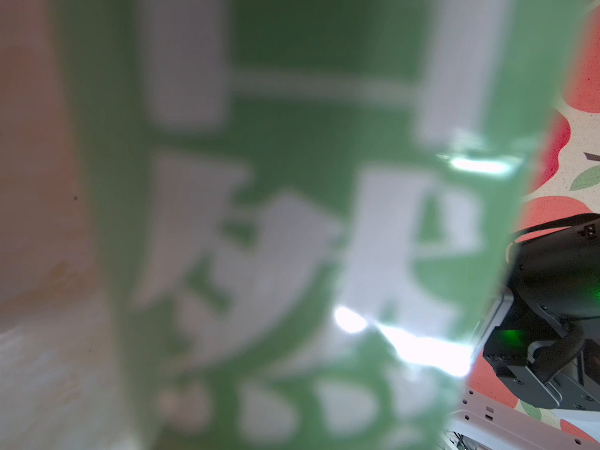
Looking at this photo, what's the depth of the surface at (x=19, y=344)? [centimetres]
approximately 8.9cm
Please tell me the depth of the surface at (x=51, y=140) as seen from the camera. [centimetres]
approximately 8.2cm
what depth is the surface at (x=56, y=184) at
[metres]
approximately 0.086m
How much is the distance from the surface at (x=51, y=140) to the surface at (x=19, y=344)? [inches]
approximately 2.7in
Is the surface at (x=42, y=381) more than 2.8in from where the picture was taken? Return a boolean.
true
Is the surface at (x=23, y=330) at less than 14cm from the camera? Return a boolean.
true
